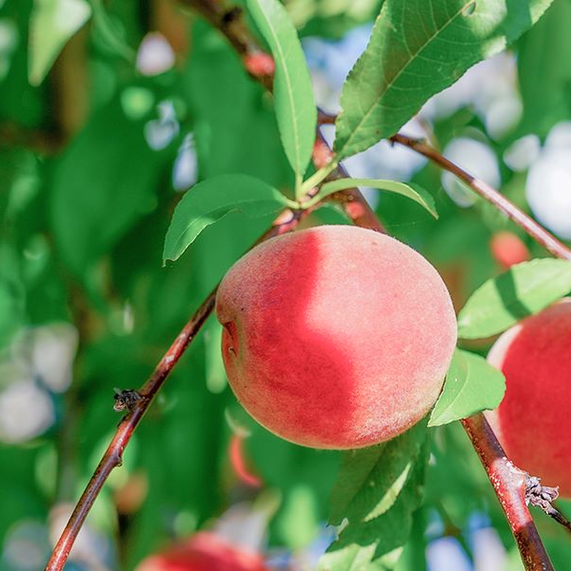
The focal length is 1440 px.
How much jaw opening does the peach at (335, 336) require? 71 mm.
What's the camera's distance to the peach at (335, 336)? 423 mm.
